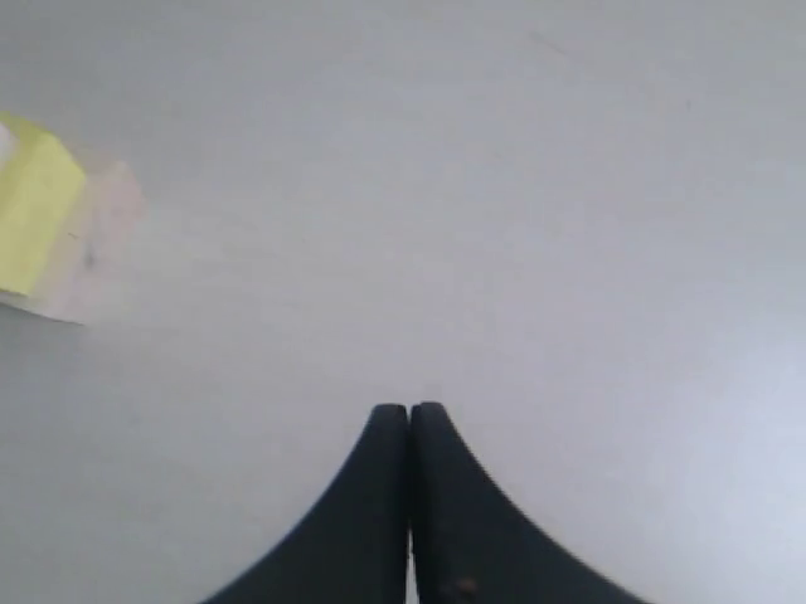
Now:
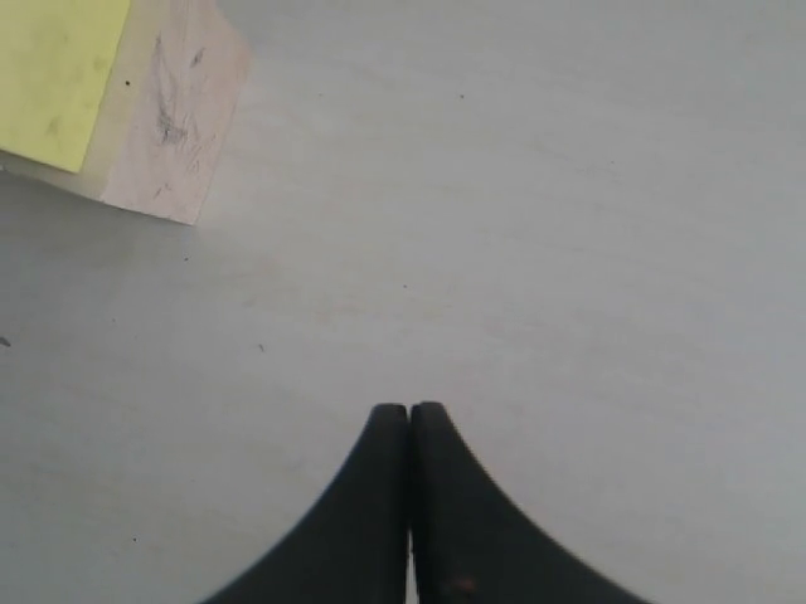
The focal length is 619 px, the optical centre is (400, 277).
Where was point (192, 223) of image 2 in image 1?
[84, 323]
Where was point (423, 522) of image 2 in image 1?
on the gripper
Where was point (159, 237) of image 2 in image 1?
[53, 333]
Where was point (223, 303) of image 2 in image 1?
[105, 386]
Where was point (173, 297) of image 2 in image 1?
[61, 381]
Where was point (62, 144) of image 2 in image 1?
[26, 278]
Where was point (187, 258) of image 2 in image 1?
[76, 350]
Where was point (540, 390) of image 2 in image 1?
hidden
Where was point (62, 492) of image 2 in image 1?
out of view
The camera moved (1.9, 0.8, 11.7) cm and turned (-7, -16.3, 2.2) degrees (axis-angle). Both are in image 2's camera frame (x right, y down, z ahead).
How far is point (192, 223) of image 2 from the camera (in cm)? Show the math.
In image 1: (84, 323)
Lens distortion: small
With the camera's turn undone = (84, 323) rotated by (7, 16.3, -2.2) degrees = (284, 254)
Parallax in x = 284 - 192 = 92 px
Pixels from centre = 284 - 400 = -116 px
Depth = (focal length * move right - pixels from centre * move ahead) / parallax = (619 * 1.9 - (-116) * 11.7) / 92 = (1176.1 - (-1357.2)) / 92 = 2533.3 / 92 = 27.5 cm
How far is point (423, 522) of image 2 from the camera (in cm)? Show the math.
In image 1: it moves with the camera, so can't triangulate
Estimated depth: about 8.7 cm
